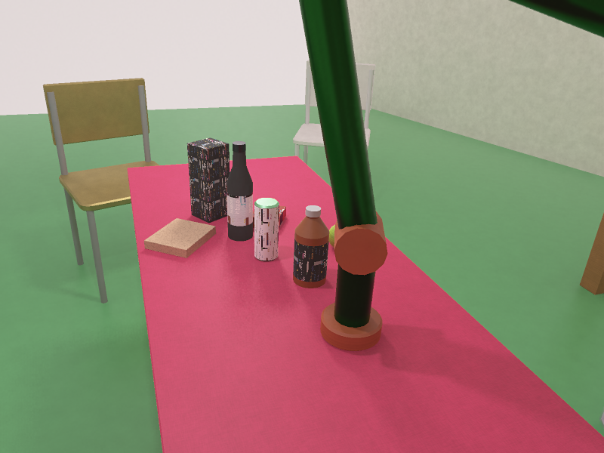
Input: Am I right that the box @ [208, 178] is closer to the camera than the spot at pixel [103, 303], or not? Answer in JSON.
Output: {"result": true}
Input: Find the real distance, not the image one, between the spot at pixel [118, 295] and the spot at pixel [497, 271]. (Unit: meters) Answer in JSON.
Output: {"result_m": 1.83}
Input: Answer this for the image: the spot at pixel [118, 295] closer to the camera than the bottle @ [239, 196]? Answer in JSON.
Output: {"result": false}
Input: So how far is the bottle @ [239, 196] from the box @ [208, 178] (meters)? Answer in JSON.
Output: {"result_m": 0.13}
Input: Is the spot at pixel [497, 271] nearer the camera than the spot at pixel [267, 213], or is it the reverse? Answer in JSON.
Output: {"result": "spot at pixel [267, 213]"}
Input: Estimate how far from the lens the spot at pixel [146, 275] is. (Unit: meters) Answer in JSON.
Output: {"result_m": 1.02}
Input: So how far away from us is the spot at pixel [168, 252] in this picture (meters)? Answer in JSON.
Output: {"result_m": 1.10}
Input: need distance the spot at pixel [146, 275] to the spot at pixel [385, 226]
(Unit: meters) Answer in JSON.
Output: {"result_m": 2.07}
